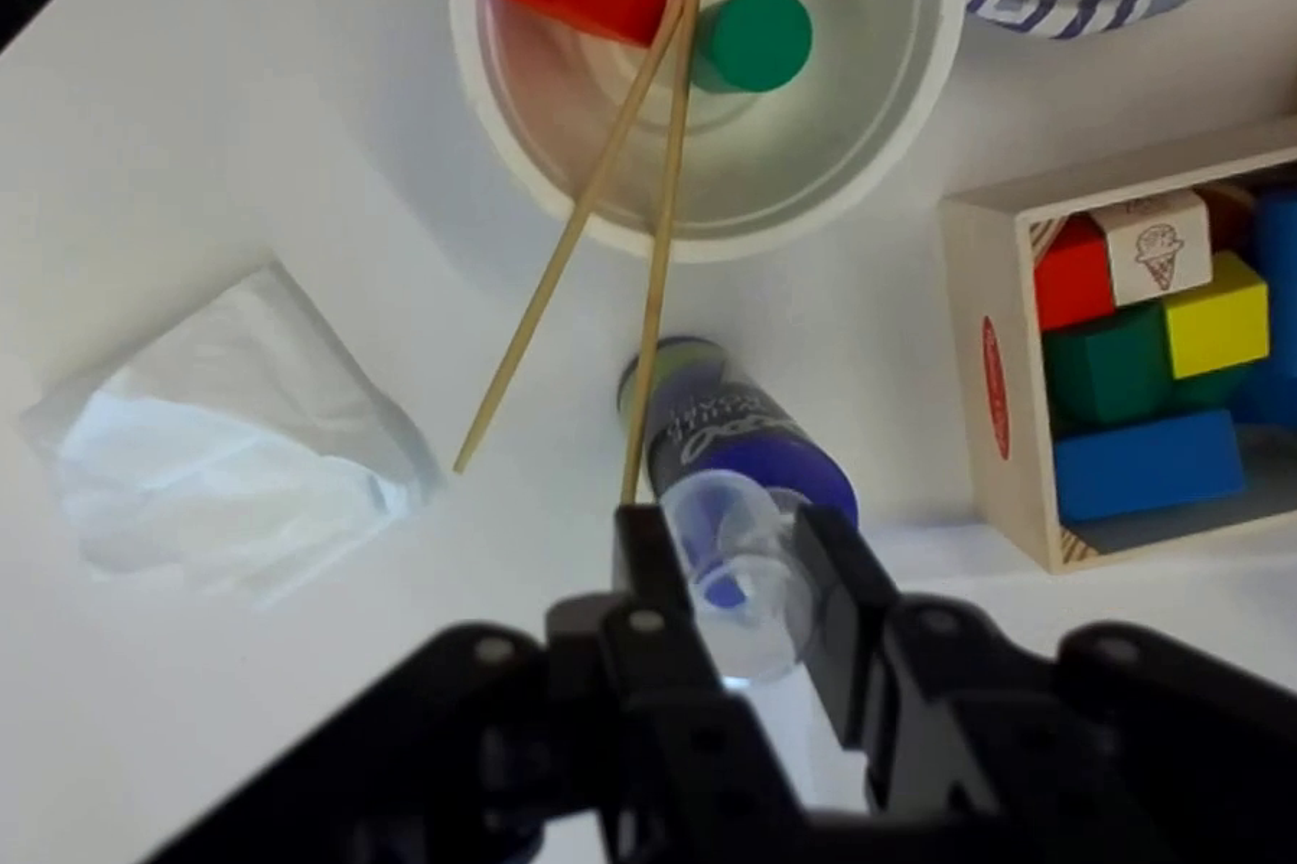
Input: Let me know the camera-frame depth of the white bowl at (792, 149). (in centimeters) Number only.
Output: 36.7
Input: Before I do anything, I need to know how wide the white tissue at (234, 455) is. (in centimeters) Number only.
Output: 13.1
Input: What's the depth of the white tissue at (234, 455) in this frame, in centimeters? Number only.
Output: 39.6
